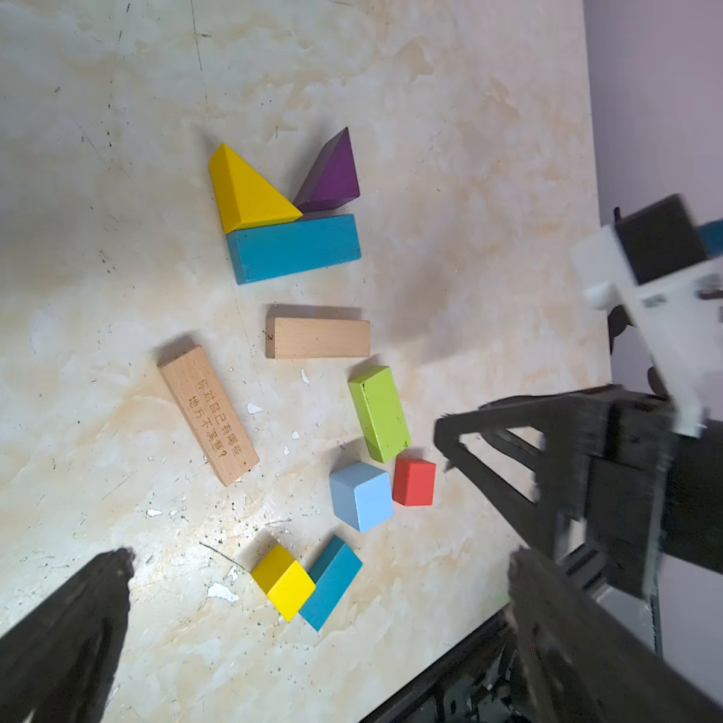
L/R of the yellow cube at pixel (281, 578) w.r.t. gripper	Left.
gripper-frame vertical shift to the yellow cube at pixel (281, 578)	136 mm down.
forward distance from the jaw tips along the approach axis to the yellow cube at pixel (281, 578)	94 mm.
